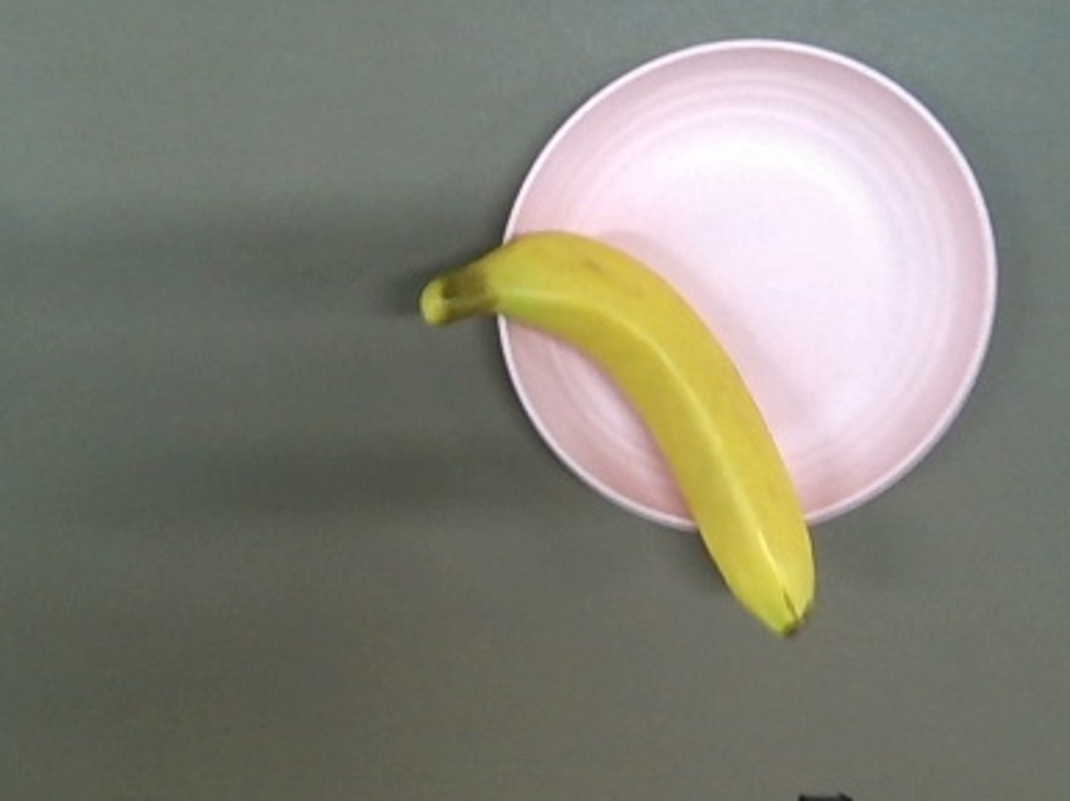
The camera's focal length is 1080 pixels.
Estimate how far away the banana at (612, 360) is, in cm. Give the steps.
Real size ≈ 16.9 cm
Edges: (489, 250), (810, 538)
Size in pixels = √((810 − 489)² + (538 − 250)²) = 431 px
Depth = focal length × real size / size in pixels = 1080 × 16.9 / 431 = 42.3 cm
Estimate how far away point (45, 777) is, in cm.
53.0
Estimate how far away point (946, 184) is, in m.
0.415
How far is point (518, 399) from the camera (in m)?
0.466
